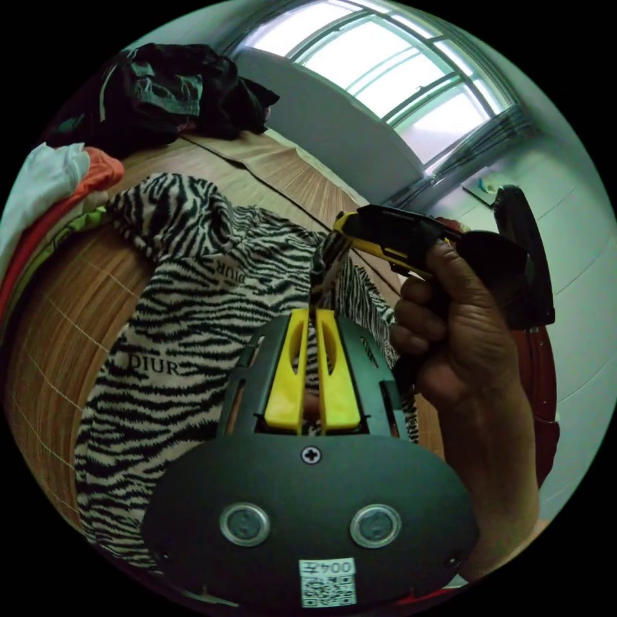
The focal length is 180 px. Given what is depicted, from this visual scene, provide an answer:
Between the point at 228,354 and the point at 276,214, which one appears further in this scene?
the point at 276,214

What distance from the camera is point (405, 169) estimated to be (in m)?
1.92

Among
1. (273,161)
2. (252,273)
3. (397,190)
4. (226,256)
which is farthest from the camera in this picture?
(397,190)

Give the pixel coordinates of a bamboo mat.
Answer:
(71, 308)

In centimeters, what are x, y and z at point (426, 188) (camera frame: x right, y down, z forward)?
(176.2, -193.6, 205.2)

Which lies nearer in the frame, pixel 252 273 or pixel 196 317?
pixel 196 317

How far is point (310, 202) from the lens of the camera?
2.411 ft

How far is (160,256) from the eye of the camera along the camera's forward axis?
21.9 cm

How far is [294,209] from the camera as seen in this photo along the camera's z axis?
24.17 inches

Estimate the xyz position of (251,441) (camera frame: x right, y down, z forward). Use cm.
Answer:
(-2.0, 4.2, 4.9)

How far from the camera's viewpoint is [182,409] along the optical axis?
188mm

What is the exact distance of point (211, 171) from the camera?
1.378 ft

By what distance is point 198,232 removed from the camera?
0.26 m

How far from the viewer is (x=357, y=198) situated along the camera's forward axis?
4.870ft

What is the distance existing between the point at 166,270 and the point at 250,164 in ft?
2.08

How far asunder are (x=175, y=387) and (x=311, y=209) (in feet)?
2.50

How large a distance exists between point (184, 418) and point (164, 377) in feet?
0.20

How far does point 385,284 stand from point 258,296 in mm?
720
